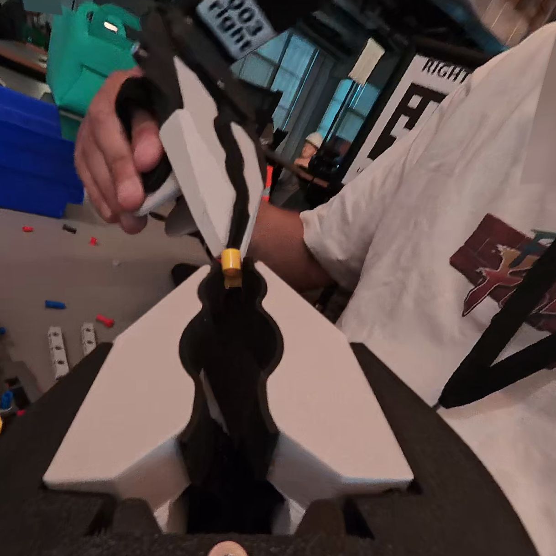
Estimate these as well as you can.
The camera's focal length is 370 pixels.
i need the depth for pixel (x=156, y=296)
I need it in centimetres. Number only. 39.9
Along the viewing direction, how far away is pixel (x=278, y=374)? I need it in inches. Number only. 3.4
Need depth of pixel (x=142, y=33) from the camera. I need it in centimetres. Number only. 17.4
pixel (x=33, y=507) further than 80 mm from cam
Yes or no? No.
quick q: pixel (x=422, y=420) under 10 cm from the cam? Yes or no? Yes.
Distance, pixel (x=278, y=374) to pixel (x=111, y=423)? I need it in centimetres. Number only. 3.8
